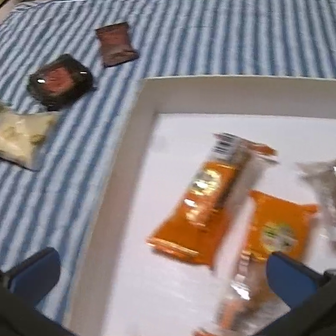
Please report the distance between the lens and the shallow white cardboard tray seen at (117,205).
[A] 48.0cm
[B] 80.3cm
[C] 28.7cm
C
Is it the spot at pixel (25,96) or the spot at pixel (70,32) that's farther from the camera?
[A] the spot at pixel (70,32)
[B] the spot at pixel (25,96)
A
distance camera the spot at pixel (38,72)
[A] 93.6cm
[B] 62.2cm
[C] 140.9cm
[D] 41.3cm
D
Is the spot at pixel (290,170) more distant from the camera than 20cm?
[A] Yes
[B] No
A
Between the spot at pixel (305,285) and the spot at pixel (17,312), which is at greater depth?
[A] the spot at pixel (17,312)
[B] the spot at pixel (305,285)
B
